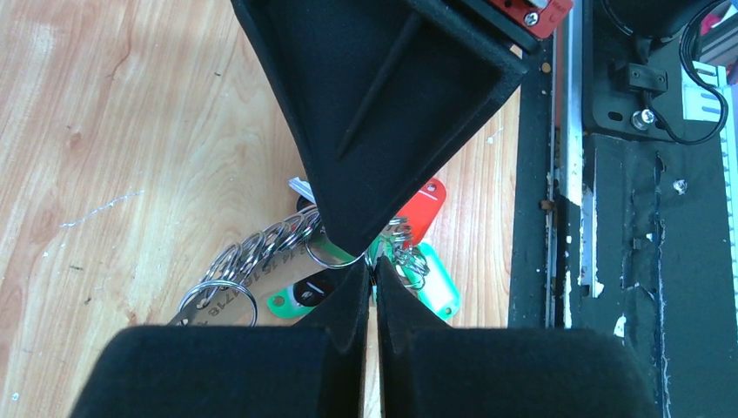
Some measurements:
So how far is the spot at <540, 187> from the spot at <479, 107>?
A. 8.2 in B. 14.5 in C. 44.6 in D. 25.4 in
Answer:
A
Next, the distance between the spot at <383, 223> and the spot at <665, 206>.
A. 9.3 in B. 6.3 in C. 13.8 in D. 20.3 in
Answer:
A
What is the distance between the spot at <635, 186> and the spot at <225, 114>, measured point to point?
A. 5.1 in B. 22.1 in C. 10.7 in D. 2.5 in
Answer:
C
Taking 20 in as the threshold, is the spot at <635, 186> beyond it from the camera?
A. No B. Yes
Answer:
A
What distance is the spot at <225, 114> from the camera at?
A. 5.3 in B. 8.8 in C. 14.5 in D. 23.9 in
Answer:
B
